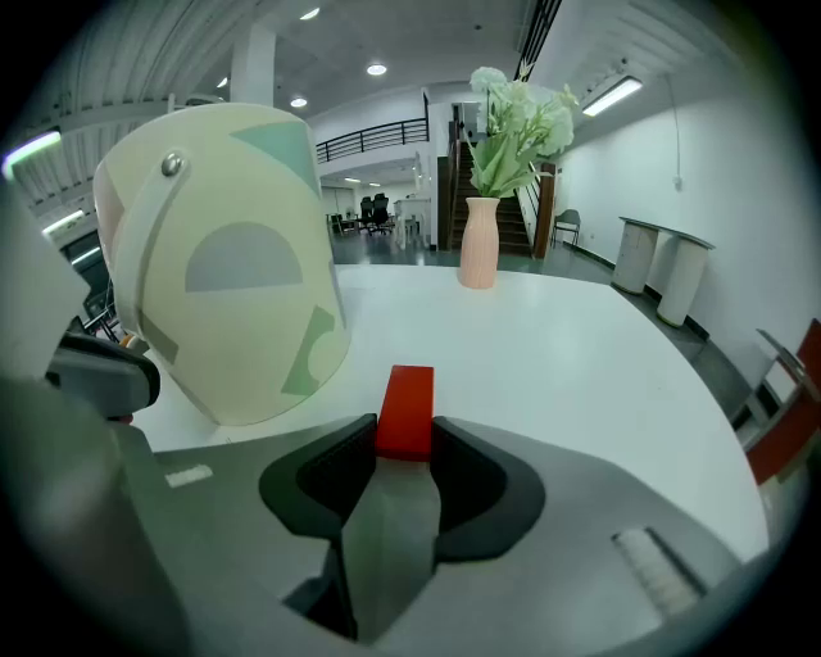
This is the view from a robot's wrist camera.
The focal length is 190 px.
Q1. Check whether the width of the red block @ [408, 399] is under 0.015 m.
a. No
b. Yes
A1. a. No

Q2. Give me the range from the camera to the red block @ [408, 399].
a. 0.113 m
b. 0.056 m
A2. a. 0.113 m

